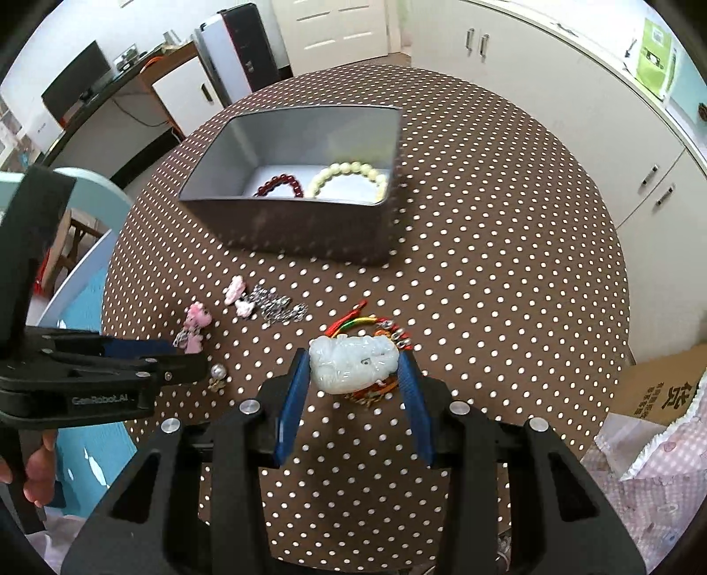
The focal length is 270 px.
Where in the image do you see the grey metal box, and how far from the camera (in centimetres)?
=> (292,217), 14.3 cm
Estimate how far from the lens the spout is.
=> not visible
Can you tell if the pale green jade pendant is more than 5 cm away from the camera? Reply YES or NO.
=> YES
Depth to the brown polka-dot cloth @ (508,266), please.
=> roughly 17.2 cm
